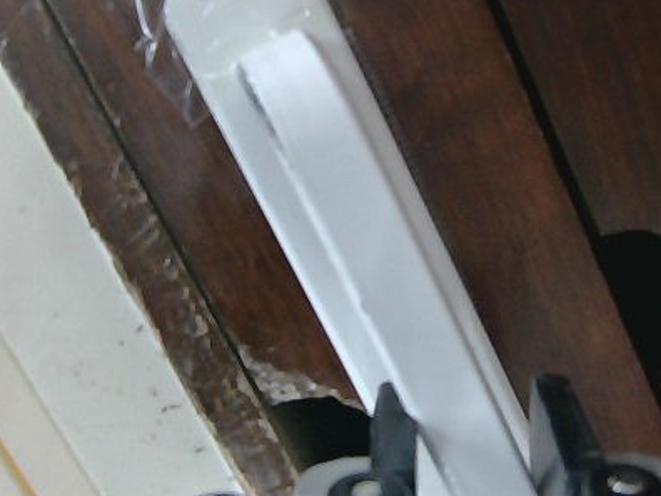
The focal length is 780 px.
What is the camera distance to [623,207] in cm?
16.8

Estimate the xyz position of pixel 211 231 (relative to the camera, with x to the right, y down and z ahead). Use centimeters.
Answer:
(-2.4, -0.4, 16.5)

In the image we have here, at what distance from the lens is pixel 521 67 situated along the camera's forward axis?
16.2cm

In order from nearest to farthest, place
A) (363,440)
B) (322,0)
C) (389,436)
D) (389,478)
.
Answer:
(389,478) → (389,436) → (322,0) → (363,440)

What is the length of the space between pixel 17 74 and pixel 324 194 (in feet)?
0.22

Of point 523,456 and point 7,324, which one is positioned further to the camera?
point 7,324

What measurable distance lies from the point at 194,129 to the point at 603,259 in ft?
0.30

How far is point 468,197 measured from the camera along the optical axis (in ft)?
0.54

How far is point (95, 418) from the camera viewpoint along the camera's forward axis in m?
0.18

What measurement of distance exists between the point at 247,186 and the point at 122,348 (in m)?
0.04

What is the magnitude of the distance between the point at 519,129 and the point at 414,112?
0.076 feet

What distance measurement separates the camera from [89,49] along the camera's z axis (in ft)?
0.52

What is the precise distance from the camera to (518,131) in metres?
0.16

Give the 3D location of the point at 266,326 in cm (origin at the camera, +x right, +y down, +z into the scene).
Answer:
(-1.3, 1.6, 16.8)

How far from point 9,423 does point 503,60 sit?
13.0 cm

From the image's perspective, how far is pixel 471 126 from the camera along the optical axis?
0.16 metres

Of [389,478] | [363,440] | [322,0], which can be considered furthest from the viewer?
[363,440]

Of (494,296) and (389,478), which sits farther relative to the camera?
(494,296)

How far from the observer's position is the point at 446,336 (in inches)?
5.63

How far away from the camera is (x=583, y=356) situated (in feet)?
0.57

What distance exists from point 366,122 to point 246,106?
0.02m

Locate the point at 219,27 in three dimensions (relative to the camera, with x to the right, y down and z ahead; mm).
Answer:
(-21, -42, 150)

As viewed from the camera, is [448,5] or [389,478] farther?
[448,5]
